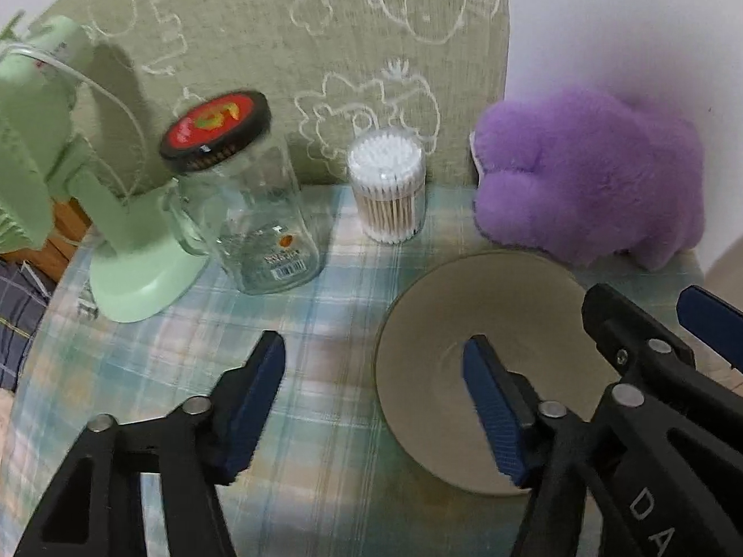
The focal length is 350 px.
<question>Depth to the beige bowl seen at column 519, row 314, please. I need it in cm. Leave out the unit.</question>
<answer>17.6</answer>
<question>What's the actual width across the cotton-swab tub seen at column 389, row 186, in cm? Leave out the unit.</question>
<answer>5.2</answer>
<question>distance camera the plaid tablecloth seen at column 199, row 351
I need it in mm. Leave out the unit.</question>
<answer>238</answer>
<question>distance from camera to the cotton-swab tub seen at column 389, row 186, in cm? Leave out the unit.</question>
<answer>23.1</answer>
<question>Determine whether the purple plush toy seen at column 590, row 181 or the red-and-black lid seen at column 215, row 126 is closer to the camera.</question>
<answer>red-and-black lid</answer>
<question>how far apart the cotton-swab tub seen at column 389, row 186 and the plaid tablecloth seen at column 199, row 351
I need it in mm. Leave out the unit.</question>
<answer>190</answer>
